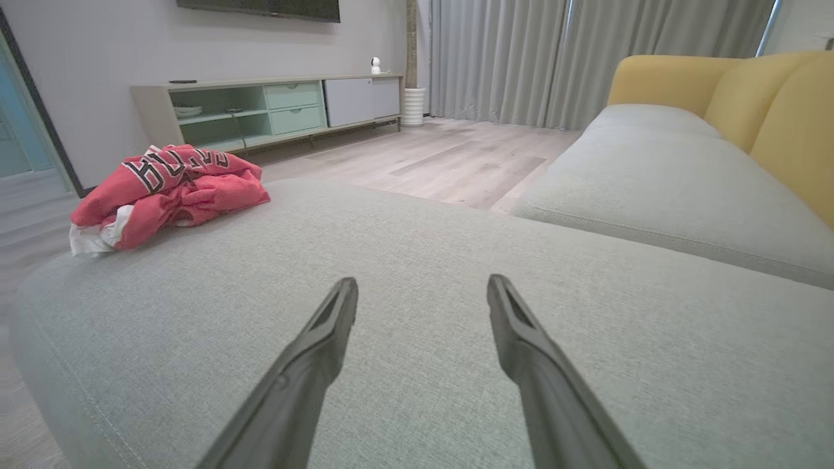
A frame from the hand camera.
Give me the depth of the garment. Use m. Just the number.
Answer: 0.413
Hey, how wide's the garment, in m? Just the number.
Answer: 0.097
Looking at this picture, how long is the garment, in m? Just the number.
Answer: 0.242
